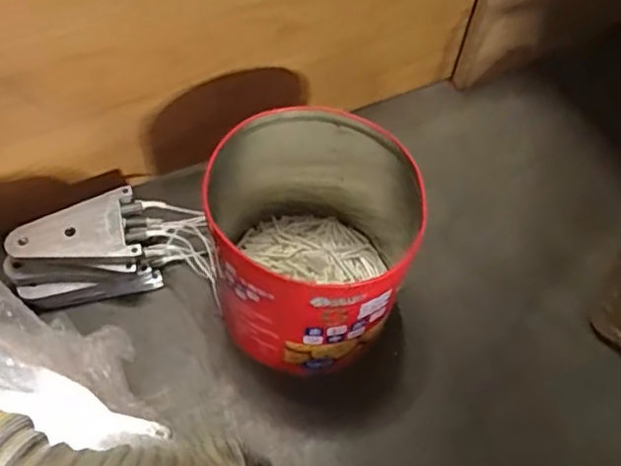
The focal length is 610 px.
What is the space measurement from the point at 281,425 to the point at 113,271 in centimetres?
18.3

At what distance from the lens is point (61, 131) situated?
0.493 meters

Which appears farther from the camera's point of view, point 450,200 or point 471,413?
point 450,200

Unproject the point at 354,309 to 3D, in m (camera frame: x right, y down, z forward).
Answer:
(0.029, 0.051, 0.406)

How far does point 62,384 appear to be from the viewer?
33.8 centimetres

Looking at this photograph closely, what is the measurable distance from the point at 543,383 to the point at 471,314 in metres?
0.079

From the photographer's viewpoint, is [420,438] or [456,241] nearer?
[420,438]

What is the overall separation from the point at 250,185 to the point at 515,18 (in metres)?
0.331

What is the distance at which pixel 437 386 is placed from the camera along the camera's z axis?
0.490 m

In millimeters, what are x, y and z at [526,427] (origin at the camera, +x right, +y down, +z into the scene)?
(168, 150, 474)

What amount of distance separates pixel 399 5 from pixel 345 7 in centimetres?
6.3

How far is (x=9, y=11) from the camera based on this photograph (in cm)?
39.6

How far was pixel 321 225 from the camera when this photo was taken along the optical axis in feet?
1.846

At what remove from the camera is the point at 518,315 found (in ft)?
1.745

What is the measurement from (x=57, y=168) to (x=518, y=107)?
1.558ft

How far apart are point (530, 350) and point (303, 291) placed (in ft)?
0.790

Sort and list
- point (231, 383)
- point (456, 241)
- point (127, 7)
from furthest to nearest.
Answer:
1. point (456, 241)
2. point (231, 383)
3. point (127, 7)

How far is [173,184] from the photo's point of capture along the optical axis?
2.012ft

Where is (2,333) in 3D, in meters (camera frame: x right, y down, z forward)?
(-0.172, 0.056, 0.341)

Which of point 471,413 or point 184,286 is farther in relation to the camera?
point 184,286

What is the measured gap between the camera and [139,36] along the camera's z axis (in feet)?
1.513

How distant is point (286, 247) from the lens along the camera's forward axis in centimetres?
54.7

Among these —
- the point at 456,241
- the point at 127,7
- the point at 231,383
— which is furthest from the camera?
the point at 456,241
